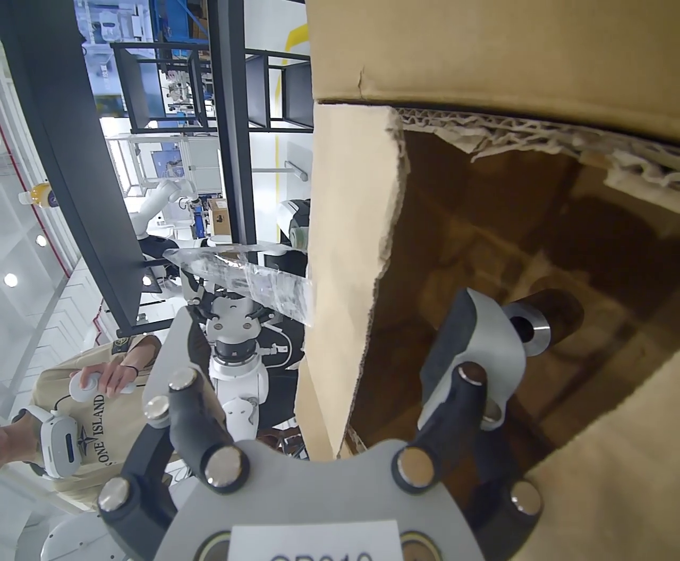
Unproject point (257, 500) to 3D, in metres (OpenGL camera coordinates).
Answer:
(-0.016, -0.047, -0.053)

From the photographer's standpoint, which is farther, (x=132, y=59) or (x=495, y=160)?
(x=132, y=59)

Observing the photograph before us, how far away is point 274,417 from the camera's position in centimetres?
70.4

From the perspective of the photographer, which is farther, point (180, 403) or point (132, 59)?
point (132, 59)

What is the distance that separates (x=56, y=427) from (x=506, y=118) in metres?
0.958

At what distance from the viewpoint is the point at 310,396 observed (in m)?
0.277

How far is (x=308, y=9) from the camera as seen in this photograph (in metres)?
0.122

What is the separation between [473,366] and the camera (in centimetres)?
7.4

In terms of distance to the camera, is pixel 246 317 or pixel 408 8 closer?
pixel 408 8

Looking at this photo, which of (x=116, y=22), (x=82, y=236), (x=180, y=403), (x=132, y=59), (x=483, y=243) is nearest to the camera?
(x=180, y=403)

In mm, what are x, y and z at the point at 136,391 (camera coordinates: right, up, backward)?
(-512, -290, -653)

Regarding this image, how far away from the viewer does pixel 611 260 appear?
15.5 centimetres

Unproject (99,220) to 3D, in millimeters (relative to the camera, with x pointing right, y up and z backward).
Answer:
(-521, 136, -549)

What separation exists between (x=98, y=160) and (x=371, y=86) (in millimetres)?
785

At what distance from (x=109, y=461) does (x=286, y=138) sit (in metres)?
2.083

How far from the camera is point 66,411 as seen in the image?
614 millimetres

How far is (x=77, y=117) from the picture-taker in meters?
0.496

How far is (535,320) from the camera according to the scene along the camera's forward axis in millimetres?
161

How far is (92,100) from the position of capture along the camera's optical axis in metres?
0.578

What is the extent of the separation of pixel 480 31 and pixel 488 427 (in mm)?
108

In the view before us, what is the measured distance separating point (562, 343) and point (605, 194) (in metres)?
0.113

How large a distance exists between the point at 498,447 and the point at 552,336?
0.125 m

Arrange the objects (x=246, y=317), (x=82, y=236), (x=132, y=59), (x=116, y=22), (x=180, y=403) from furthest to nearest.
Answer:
(x=116, y=22), (x=132, y=59), (x=82, y=236), (x=246, y=317), (x=180, y=403)
